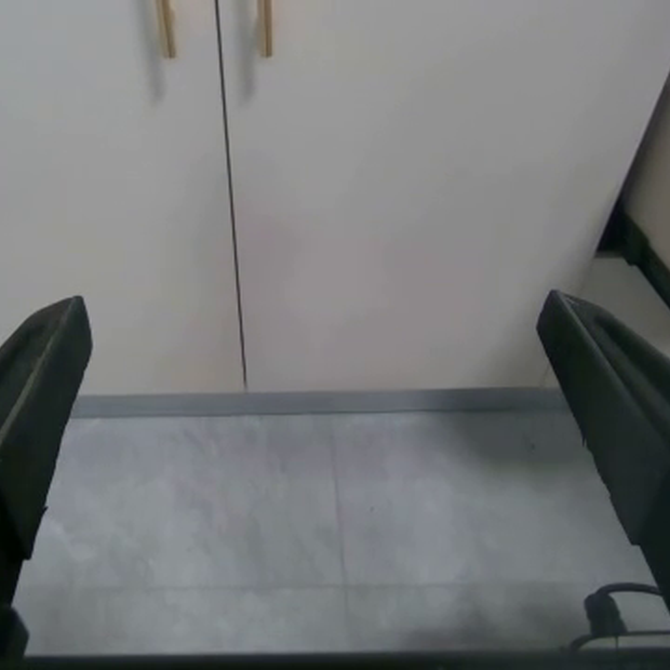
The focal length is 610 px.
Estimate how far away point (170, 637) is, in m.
0.74
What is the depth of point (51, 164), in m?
0.60
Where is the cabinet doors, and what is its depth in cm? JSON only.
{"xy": [237, 168], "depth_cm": 61.2}
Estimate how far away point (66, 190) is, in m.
0.62
